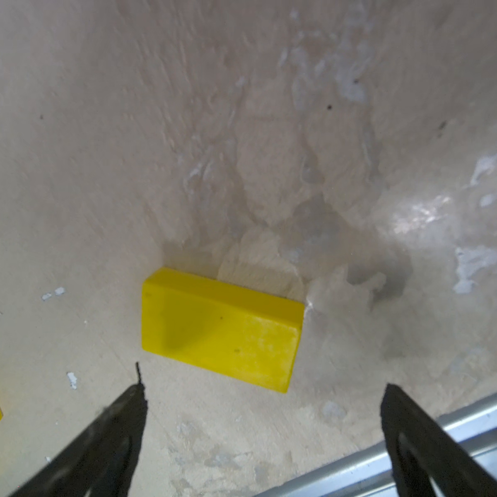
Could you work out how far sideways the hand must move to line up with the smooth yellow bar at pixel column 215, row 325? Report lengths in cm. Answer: 1.7 centimeters to the left.
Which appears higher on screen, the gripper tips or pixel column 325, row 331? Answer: Pixel column 325, row 331.
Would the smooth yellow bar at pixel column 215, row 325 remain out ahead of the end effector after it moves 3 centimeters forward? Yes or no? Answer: No.
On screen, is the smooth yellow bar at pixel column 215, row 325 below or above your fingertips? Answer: Above.
